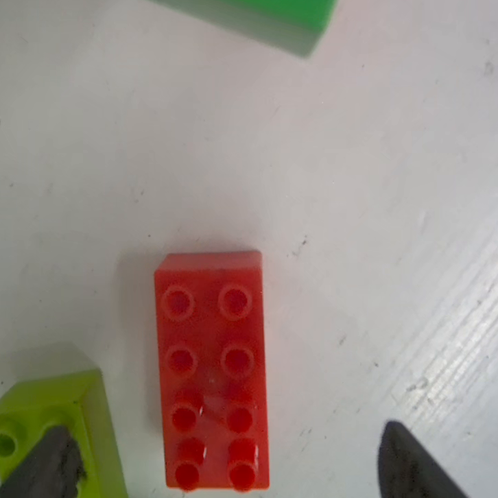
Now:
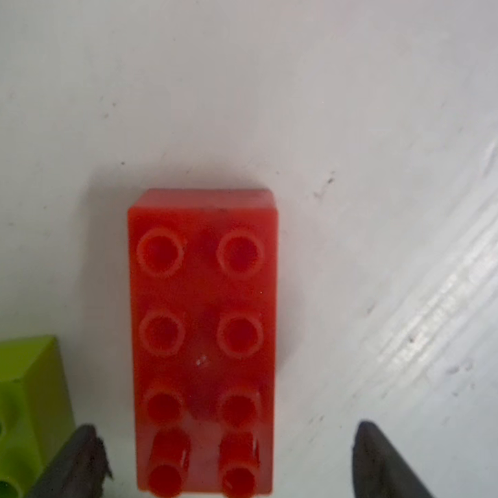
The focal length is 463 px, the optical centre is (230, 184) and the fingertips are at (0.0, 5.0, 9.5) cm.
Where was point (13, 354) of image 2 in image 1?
[70, 383]
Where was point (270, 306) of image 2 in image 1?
[259, 339]
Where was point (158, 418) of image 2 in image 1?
[180, 427]
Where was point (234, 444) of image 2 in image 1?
[238, 447]
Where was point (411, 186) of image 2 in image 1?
[367, 244]
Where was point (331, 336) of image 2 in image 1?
[313, 363]
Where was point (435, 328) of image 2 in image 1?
[395, 354]
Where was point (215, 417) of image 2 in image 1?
[222, 425]
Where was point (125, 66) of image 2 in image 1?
[149, 165]
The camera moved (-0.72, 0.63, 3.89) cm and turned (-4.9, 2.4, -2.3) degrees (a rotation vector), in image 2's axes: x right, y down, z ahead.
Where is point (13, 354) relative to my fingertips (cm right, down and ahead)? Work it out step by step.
In image 1: (70, 383)
Lens distortion: small
Without the rotation = (70, 383) rotated by (4.9, -2.4, 2.3) degrees = (46, 334)
Parallax in x = 46 - 13 = 33 px
Pixels from centre = 46 - 230 = -184 px
Depth = (focal length · move right - pixels from centre · move ahead) / parallax = (463 · (-0.72) - (-184) · 3.89) / 33 = (-333.36 - (-715.76)) / 33 = 382.4 / 33 = 11.6 cm
Right of the camera ≈ -5.4 cm
Down from the camera ≈ 4.0 cm
Offset = (right, down, depth) - fingertips = (-5.4, 4.0, 11.6) - (0.0, 5.0, 9.5) = (-5.4, -1.0, 2.1) cm
Between the fingers? no
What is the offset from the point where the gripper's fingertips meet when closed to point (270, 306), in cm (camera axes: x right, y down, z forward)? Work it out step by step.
In image 1: (259, 339)
Lens distortion: small
Without the rotation = (259, 339) rotated by (4.9, -2.4, 2.3) degrees = (234, 297)
Parallax in x = 234 - 270 = -36 px
Pixels from centre = 234 - 230 = 4 px
Depth = (focal length · move right - pixels from centre · move ahead) / parallax = (463 · (-0.72) - 4 · 3.89) / (-36) = (-333.36 - 15.56) / (-36) = -348.92 / (-36) = 9.7 cm
Right of the camera ≈ 0.8 cm
Down from the camera ≈ 2.4 cm
Offset = (right, down, depth) - fingertips = (0.8, 2.4, 9.7) - (0.0, 5.0, 9.5) = (0.8, -2.6, 0.2) cm
Between the fingers? no
